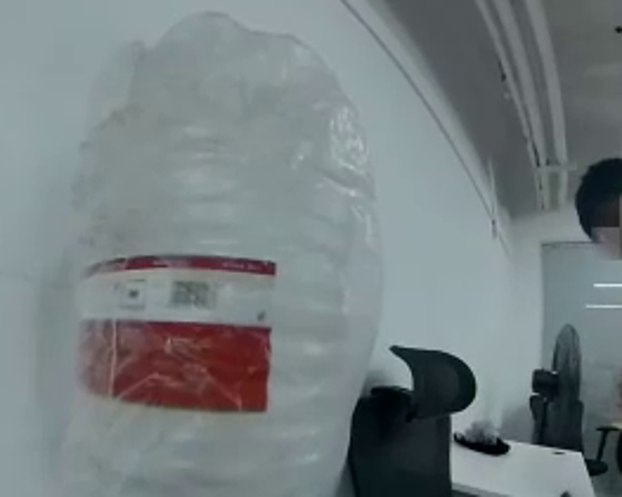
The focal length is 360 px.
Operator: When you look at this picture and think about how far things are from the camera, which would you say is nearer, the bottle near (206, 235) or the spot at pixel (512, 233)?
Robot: the bottle near (206, 235)
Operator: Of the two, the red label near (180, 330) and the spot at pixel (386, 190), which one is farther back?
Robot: the spot at pixel (386, 190)
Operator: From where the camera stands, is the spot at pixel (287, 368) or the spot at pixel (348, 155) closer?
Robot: the spot at pixel (287, 368)
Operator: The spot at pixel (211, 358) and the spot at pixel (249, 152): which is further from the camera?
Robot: the spot at pixel (249, 152)
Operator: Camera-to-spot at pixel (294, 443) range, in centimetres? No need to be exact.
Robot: 20 centimetres
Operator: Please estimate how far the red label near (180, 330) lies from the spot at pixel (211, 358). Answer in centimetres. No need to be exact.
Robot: 2 centimetres
